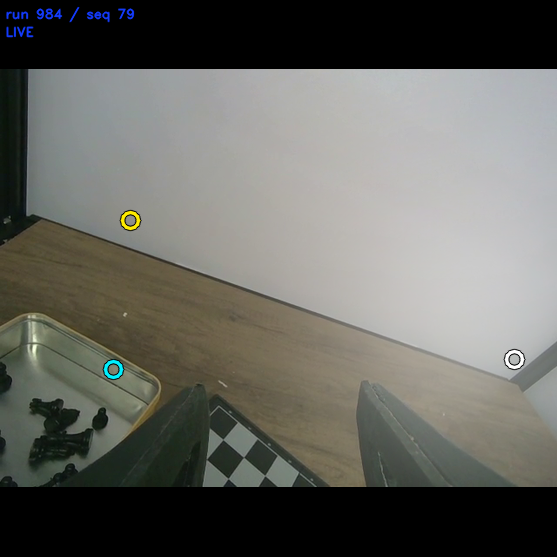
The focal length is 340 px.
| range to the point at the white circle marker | 33.3 inches |
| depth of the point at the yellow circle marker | 25.2 inches |
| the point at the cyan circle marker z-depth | 15.7 inches |
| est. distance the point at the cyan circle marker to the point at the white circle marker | 35.6 inches |
